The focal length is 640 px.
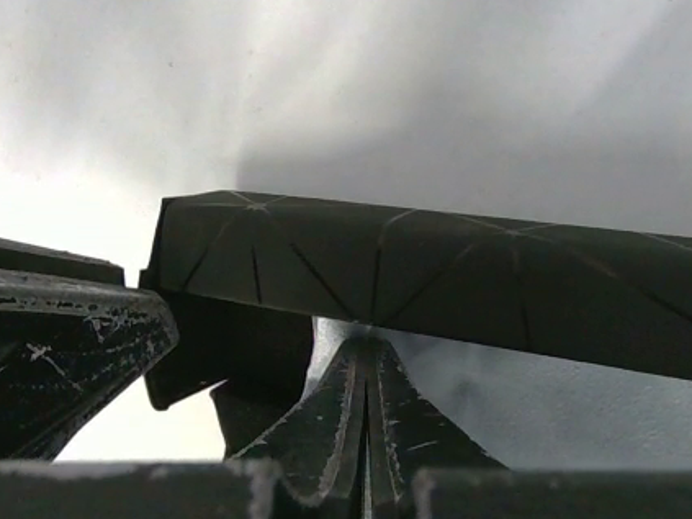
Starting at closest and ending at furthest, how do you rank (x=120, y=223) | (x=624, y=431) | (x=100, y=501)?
(x=100, y=501) < (x=624, y=431) < (x=120, y=223)

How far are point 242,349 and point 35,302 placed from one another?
0.062 m

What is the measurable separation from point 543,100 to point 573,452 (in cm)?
7.4

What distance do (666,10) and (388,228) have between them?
0.212 feet

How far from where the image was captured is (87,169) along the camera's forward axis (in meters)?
0.196

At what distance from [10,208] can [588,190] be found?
0.601 ft

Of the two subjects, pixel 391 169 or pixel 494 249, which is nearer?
pixel 494 249

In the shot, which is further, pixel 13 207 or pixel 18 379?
pixel 13 207

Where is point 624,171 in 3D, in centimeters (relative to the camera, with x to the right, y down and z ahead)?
(5.4, -1.7, 12.2)

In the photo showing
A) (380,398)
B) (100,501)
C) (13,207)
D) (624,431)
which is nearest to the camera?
(100,501)

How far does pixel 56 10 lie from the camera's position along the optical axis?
192 millimetres

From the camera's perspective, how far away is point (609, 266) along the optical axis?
4.04 inches

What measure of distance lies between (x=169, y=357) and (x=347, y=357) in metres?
0.046

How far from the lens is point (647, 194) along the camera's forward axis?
121 millimetres

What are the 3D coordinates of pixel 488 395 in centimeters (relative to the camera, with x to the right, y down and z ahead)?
(3.2, 3.1, 14.2)

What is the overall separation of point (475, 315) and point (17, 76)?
169 millimetres

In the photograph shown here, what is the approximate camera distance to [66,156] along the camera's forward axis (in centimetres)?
19.9

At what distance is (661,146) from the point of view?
0.119 meters

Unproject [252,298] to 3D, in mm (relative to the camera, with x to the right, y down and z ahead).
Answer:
(-20, 8, 136)

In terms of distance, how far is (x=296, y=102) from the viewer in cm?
15.6

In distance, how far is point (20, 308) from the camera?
109 mm

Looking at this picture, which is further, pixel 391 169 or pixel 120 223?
pixel 120 223

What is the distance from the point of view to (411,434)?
88 millimetres
